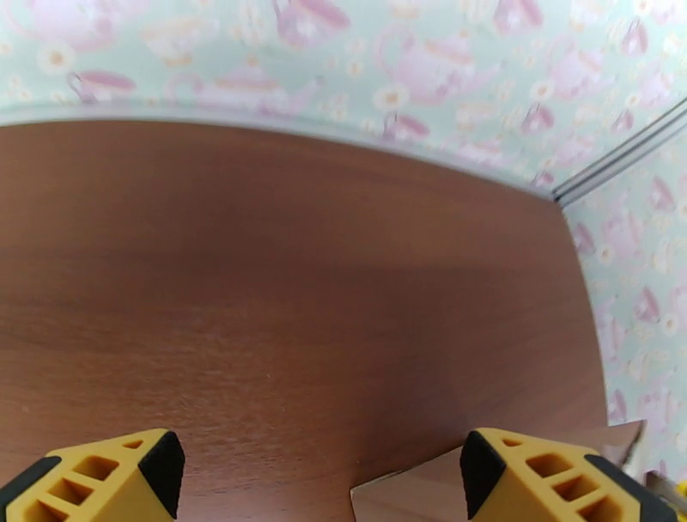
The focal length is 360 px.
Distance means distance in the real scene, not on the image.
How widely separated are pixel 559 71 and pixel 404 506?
0.46 m

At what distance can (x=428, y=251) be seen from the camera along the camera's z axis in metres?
0.33

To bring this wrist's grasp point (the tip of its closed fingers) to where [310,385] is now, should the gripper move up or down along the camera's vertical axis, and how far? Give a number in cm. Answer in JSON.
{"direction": "down", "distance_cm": 2.8}

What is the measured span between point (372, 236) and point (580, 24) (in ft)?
1.05

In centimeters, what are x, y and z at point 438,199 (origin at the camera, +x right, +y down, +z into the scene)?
(11.7, -7.2, 35.9)

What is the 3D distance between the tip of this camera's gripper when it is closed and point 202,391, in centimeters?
13.9

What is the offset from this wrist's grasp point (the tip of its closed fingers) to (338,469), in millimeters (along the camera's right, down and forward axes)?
(7, 88, 129)

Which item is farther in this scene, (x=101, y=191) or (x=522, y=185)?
(x=522, y=185)

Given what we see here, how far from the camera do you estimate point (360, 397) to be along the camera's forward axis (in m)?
0.25

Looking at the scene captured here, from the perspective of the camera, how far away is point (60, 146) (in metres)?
0.21

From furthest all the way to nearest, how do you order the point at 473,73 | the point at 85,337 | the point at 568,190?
the point at 568,190, the point at 473,73, the point at 85,337

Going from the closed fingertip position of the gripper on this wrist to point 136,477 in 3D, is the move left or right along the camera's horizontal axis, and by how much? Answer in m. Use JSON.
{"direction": "left", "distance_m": 0.045}

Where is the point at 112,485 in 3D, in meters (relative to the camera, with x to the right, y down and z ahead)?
(-0.046, 0.046, 0.056)

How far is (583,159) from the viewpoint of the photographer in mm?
469

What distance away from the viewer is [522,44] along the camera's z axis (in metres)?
0.26

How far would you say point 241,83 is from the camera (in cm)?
28.5

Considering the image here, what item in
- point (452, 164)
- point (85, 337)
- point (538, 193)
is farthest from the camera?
point (538, 193)

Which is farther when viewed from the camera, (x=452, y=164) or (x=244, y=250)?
(x=452, y=164)

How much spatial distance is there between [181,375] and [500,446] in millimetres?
183

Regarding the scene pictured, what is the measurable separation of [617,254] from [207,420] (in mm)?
666

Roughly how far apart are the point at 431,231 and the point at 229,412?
9.49 inches

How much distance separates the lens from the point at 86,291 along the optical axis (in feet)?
0.62

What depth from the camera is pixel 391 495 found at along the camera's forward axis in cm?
22.6

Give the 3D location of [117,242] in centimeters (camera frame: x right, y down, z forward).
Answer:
(-13.7, -1.8, 20.8)

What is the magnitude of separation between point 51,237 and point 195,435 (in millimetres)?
160

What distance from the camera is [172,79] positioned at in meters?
0.26

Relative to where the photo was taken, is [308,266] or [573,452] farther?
[308,266]
